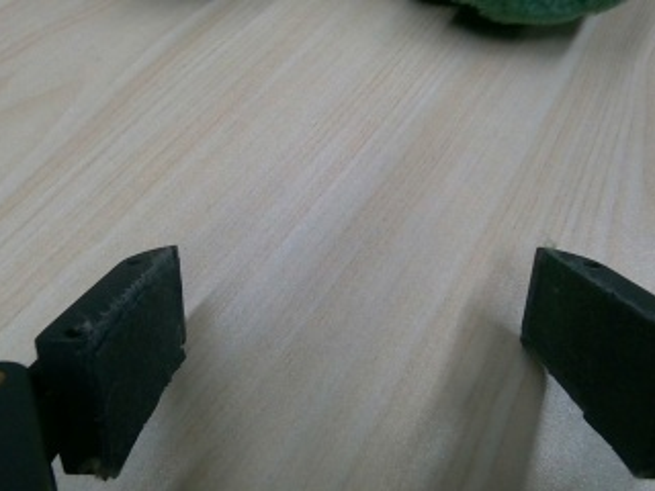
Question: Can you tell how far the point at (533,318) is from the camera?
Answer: about 9.6 cm

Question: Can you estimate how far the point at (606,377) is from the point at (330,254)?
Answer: about 6.4 cm

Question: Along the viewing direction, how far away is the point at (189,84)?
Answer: about 14.2 cm

